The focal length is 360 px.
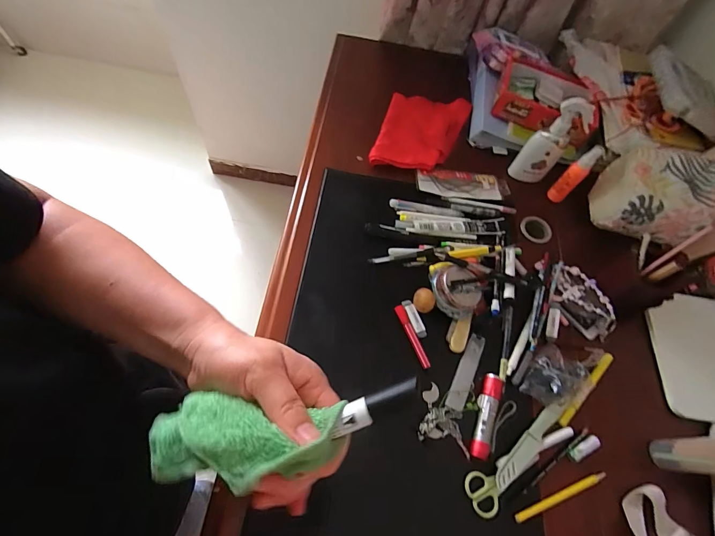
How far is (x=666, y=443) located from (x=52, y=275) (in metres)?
0.728

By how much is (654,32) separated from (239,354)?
3.662 feet

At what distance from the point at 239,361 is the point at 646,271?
24.43 inches

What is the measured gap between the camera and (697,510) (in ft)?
1.547

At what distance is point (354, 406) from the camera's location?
0.221m

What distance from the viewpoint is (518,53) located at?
0.766m

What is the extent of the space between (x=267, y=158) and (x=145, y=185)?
741 mm

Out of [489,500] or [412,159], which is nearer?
[489,500]

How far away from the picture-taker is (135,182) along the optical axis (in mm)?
1820

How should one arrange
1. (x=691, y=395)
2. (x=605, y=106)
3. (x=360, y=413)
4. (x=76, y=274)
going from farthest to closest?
(x=605, y=106) → (x=691, y=395) → (x=76, y=274) → (x=360, y=413)

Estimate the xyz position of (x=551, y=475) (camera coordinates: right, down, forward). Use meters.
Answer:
(0.262, 0.279, 0.484)

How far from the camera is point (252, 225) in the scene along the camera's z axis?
1.497 m

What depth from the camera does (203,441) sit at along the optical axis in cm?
20.4

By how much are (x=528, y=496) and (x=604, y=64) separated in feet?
2.675

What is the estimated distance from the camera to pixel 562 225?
71.3cm

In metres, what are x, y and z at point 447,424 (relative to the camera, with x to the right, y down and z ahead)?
(0.125, 0.218, 0.500)

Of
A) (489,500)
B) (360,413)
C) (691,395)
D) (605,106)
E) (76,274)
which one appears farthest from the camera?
(605,106)

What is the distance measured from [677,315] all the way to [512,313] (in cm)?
27.9

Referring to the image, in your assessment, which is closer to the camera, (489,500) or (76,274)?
(76,274)

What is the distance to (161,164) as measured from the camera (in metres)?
1.781

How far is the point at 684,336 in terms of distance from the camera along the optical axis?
0.579 m

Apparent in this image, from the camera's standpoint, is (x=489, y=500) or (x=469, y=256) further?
(x=469, y=256)

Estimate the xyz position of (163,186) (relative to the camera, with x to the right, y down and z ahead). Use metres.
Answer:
(-0.929, -0.392, 1.724)
